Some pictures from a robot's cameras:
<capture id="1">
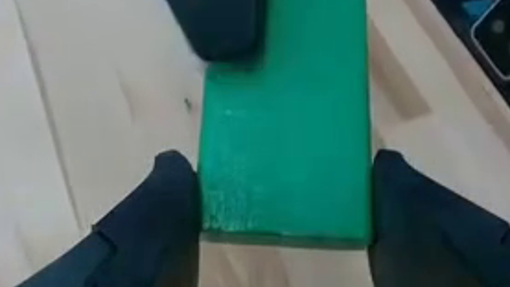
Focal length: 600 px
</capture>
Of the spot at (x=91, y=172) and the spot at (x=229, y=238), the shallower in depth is the spot at (x=229, y=238).
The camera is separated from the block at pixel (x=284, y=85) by ten centimetres.
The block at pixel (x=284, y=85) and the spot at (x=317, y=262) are twenty-two centimetres apart.
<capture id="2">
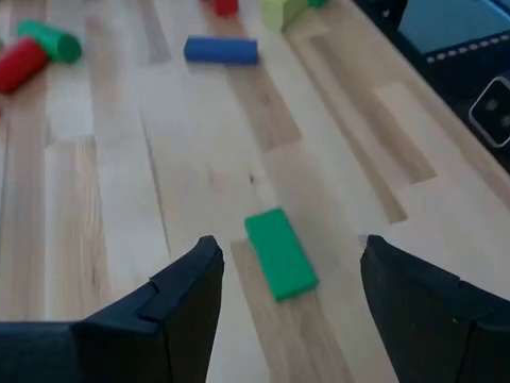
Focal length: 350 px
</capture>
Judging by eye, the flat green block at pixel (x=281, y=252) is twenty-three centimetres from the camera.
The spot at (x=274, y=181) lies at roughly twenty-eight centimetres from the camera.
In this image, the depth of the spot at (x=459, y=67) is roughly one hundred fifty-four centimetres.
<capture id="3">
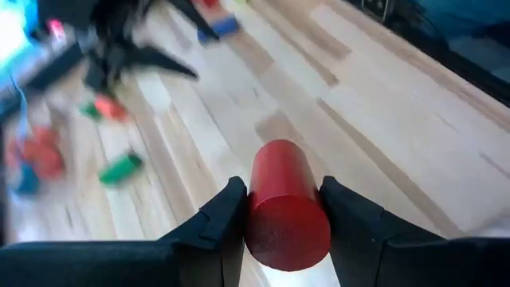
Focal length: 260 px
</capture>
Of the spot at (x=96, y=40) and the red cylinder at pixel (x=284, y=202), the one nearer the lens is the red cylinder at pixel (x=284, y=202).
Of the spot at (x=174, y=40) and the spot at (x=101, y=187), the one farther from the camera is the spot at (x=174, y=40).
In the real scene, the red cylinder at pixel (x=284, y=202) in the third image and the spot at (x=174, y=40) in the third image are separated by fifty-one centimetres, point to point.
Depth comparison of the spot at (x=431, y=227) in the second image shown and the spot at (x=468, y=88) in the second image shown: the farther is the spot at (x=468, y=88) in the second image shown.
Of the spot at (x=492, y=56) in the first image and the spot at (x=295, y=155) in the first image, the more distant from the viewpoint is the spot at (x=492, y=56) in the first image.
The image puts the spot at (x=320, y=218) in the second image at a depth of twenty-six centimetres.
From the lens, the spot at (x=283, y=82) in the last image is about thirty-eight centimetres away.
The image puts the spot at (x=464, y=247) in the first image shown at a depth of seven centimetres.
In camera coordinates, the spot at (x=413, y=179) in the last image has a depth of twenty-eight centimetres.
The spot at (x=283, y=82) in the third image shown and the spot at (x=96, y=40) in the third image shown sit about twenty-four centimetres from each other.
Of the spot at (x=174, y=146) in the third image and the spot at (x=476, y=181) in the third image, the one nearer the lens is the spot at (x=476, y=181) in the third image.
